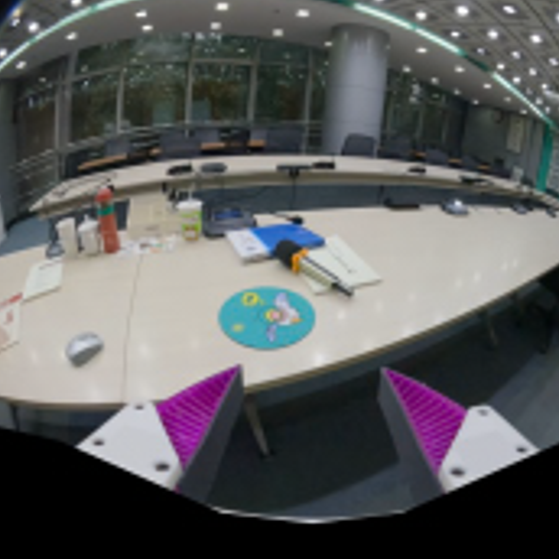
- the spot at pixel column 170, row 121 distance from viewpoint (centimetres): 453.5
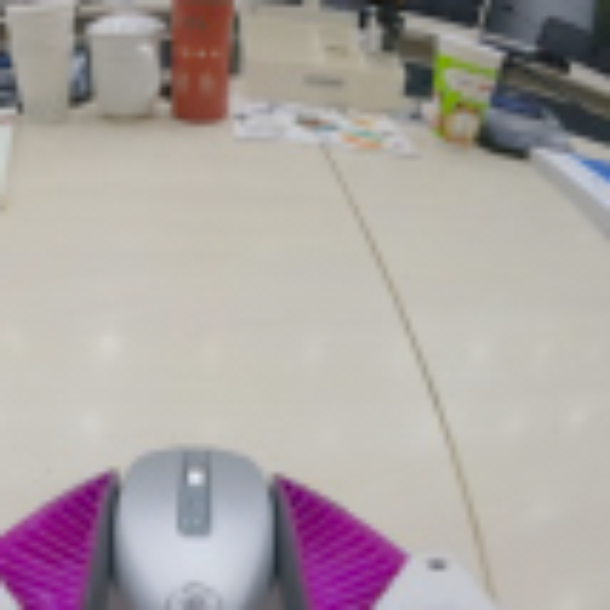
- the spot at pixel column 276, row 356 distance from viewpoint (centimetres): 27.0
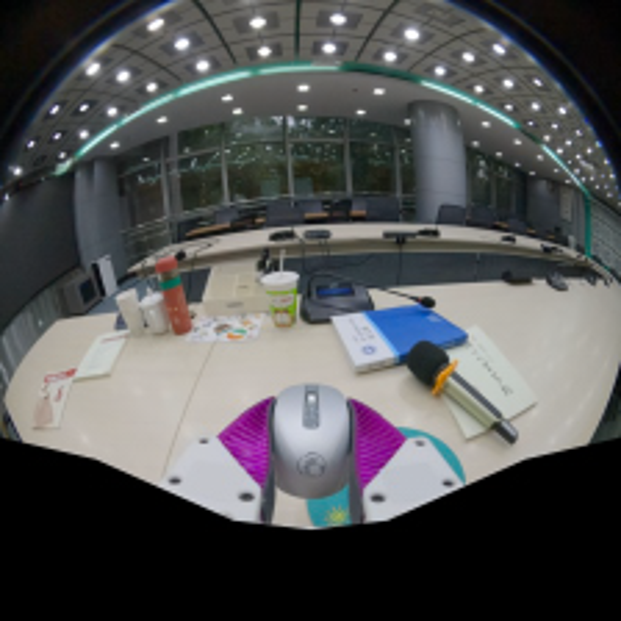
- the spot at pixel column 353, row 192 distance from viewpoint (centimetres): 504.3
